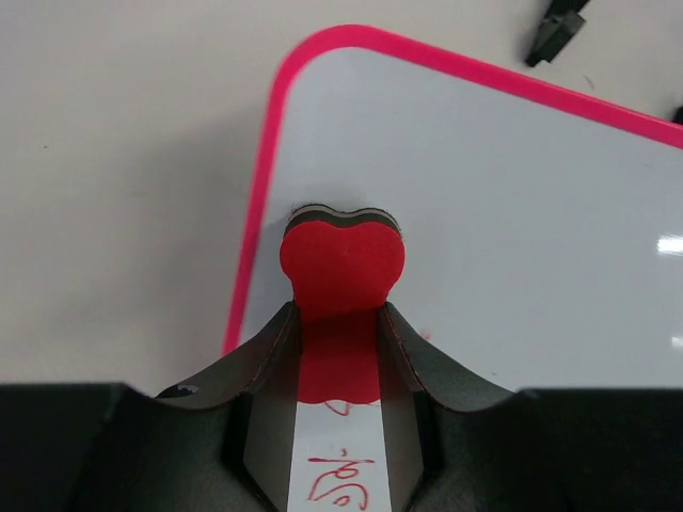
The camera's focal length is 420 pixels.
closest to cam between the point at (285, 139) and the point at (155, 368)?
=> The point at (285, 139)
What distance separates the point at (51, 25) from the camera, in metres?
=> ~0.215 m
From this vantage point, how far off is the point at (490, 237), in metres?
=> ~0.151 m
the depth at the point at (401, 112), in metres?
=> ~0.132 m
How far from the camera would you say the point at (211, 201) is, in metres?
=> ~0.238 m
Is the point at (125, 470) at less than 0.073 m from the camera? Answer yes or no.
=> Yes
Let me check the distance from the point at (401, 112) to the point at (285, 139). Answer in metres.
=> ~0.038 m
